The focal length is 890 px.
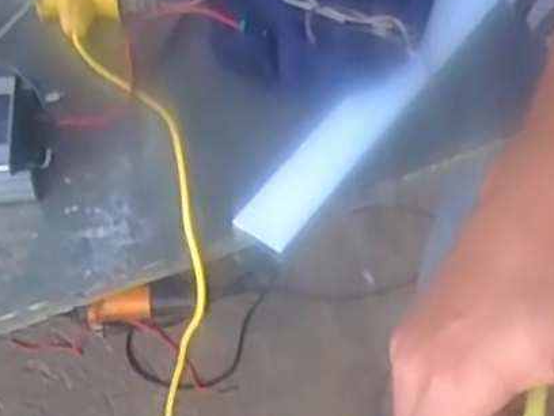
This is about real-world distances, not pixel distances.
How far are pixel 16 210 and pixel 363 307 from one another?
0.931m

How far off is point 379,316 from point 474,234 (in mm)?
1226

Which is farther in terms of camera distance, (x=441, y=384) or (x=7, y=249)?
(x=7, y=249)

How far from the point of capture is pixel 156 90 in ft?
2.731

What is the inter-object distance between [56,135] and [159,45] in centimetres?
15.0

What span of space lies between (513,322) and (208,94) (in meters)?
0.547

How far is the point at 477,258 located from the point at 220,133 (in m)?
0.486

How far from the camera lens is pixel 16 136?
746 mm

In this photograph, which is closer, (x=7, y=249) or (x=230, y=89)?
(x=7, y=249)

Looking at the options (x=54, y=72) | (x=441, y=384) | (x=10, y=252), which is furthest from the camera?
(x=54, y=72)

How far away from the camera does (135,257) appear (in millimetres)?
708

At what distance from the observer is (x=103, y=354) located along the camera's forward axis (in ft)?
4.978

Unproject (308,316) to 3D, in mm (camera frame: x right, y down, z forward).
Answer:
(55, 193, 1569)

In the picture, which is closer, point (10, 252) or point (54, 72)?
point (10, 252)

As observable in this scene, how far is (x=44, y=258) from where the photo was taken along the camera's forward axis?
70.3cm

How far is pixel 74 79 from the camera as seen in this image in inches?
32.52

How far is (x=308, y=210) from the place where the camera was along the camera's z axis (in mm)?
741

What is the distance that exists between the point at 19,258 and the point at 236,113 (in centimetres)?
23.8

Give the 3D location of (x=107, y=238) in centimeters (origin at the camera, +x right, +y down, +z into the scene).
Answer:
(-14.0, 2.6, 72.3)

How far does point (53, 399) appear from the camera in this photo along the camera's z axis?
148.9 centimetres

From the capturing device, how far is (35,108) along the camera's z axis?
2.582ft

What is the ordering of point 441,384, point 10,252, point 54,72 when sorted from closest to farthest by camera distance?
point 441,384 < point 10,252 < point 54,72

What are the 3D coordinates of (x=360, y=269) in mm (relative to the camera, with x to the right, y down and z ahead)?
(150, 113, 1610)
